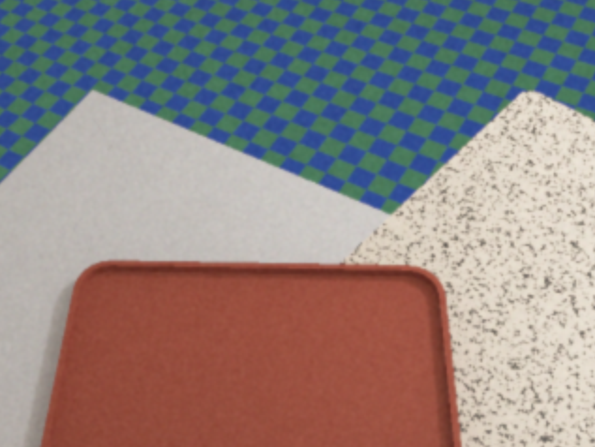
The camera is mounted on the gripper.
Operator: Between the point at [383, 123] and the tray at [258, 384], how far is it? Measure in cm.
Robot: 145.9 centimeters
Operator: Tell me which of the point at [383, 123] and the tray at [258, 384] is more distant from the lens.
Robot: The point at [383, 123]
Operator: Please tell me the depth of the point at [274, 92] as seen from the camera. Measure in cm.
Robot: 198.6 centimeters
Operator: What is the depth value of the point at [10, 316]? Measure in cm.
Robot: 55.3 centimeters
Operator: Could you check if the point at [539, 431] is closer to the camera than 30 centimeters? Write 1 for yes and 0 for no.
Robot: 0
